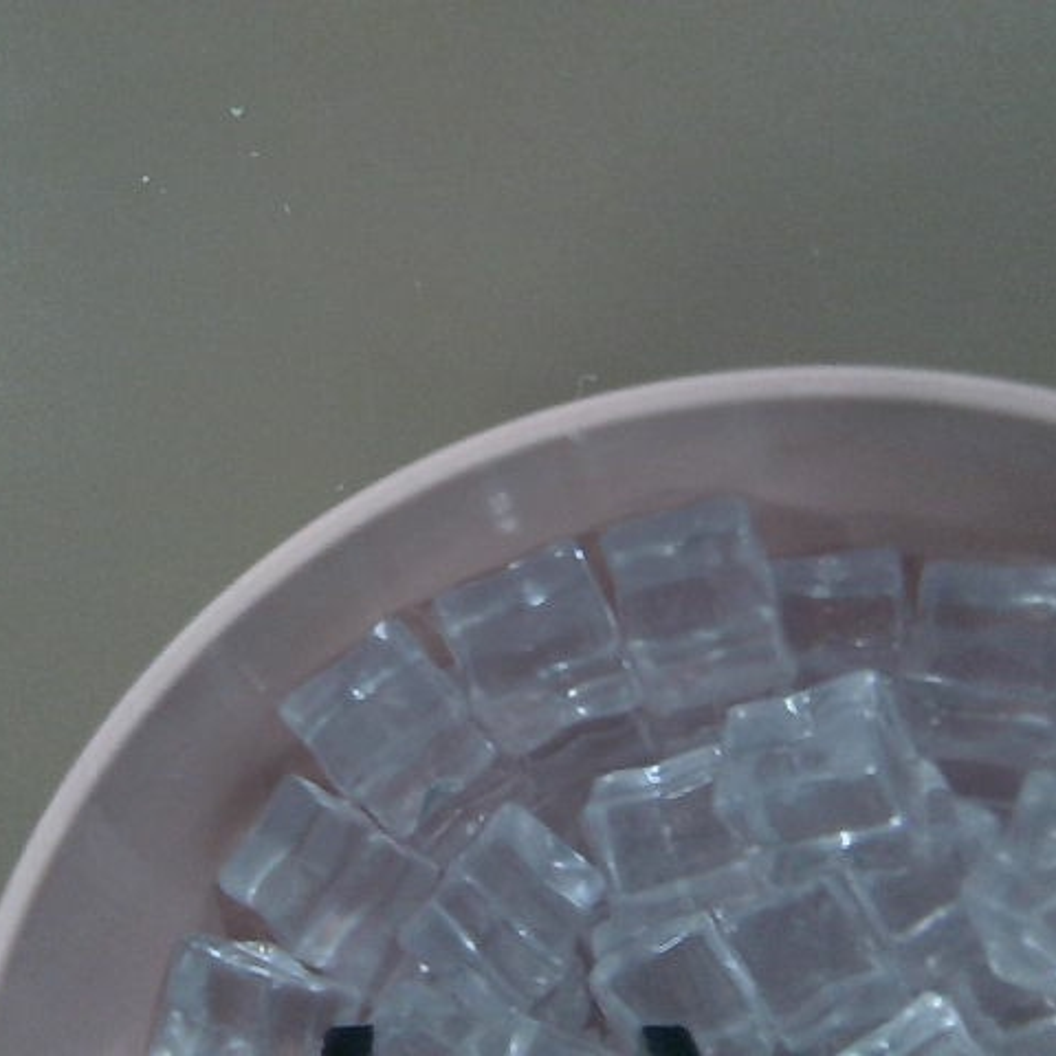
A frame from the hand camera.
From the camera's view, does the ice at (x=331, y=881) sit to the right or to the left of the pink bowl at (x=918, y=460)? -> left
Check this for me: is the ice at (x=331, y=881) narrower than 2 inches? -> yep
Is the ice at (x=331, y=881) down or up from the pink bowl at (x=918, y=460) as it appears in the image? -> down
